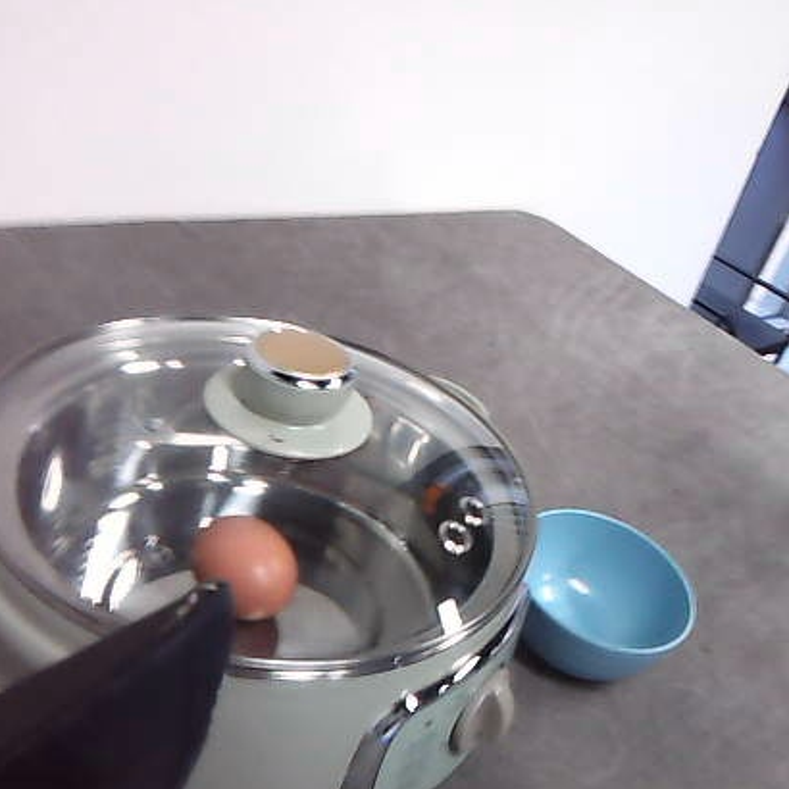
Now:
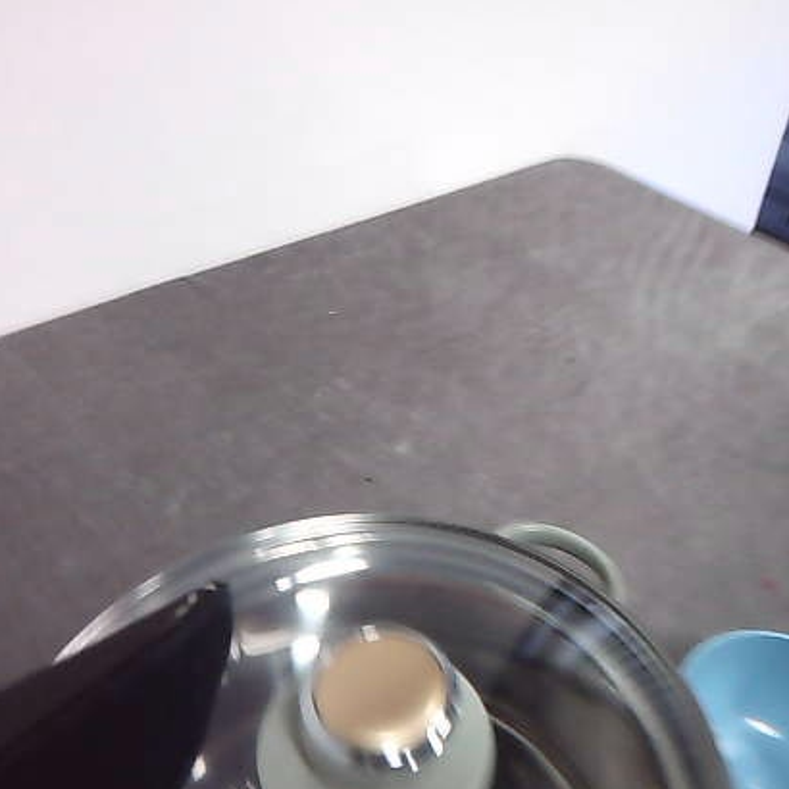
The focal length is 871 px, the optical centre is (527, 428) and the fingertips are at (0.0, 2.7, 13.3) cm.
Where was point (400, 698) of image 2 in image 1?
[315, 361]
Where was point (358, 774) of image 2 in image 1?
[277, 396]
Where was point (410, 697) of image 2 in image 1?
[322, 362]
